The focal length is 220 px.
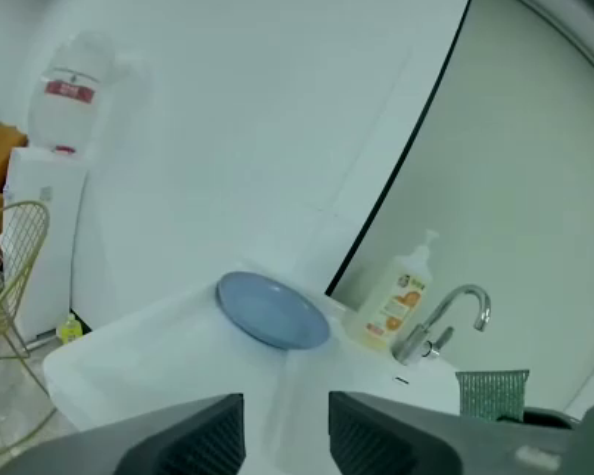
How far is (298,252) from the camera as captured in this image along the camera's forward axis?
58.1 cm

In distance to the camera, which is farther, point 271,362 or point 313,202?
point 313,202

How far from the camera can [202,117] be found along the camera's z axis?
621mm

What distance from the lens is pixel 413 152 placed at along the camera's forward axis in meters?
0.67

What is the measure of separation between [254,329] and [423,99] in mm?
673

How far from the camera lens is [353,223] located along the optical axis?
21.89 inches

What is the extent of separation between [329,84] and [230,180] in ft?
1.21

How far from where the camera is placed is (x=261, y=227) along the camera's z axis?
0.60 meters

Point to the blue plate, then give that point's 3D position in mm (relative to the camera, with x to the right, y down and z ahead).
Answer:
(271,309), at (-54, 154, 459)

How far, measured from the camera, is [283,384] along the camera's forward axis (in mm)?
272

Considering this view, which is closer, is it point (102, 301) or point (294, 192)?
point (294, 192)

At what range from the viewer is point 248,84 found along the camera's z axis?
1.950ft

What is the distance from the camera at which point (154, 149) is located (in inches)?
25.82

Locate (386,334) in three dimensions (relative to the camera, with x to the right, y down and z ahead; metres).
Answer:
(0.209, 0.213, 0.458)

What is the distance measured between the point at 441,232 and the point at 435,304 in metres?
0.24

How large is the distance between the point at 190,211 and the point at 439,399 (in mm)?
860

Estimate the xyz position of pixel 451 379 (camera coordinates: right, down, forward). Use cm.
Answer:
(47.4, 39.9, 50.5)

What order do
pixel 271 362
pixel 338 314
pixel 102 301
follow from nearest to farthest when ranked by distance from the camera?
pixel 271 362 → pixel 338 314 → pixel 102 301

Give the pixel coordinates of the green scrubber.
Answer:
(493, 393)
